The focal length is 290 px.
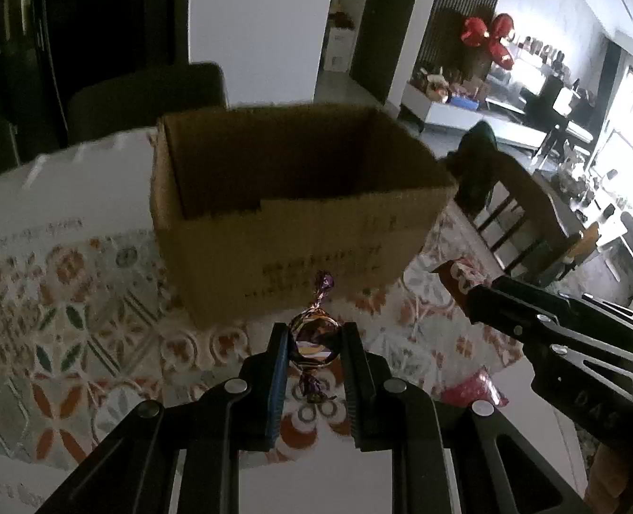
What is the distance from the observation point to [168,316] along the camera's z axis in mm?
268

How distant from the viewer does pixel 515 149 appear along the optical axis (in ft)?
8.65

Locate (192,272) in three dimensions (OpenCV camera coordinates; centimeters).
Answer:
(-8.4, 1.0, 18.5)

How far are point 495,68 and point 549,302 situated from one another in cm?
303.1

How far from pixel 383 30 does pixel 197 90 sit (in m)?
2.73

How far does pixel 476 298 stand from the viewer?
13.9cm

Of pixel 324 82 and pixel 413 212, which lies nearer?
pixel 413 212

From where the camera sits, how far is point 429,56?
1890 millimetres

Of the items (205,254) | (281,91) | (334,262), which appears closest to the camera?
(205,254)

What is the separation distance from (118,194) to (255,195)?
23.1 centimetres

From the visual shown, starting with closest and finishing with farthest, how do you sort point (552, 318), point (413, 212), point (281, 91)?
point (552, 318), point (413, 212), point (281, 91)

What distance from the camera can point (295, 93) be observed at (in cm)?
125.8

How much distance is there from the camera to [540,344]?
91 millimetres

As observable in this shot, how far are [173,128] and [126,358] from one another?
0.744 feet

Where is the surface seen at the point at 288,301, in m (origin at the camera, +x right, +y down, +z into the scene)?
(-0.027, 0.042, 0.274)

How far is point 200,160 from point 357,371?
0.26 meters

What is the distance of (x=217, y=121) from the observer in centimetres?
24.3

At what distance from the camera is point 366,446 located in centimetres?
6.4

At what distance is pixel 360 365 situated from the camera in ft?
0.28

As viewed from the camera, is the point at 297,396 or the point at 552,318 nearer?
the point at 552,318

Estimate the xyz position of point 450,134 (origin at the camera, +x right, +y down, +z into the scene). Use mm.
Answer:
(1184, -1081, 2219)

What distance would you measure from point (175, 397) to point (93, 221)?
11.01 inches

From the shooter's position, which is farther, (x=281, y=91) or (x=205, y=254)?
(x=281, y=91)
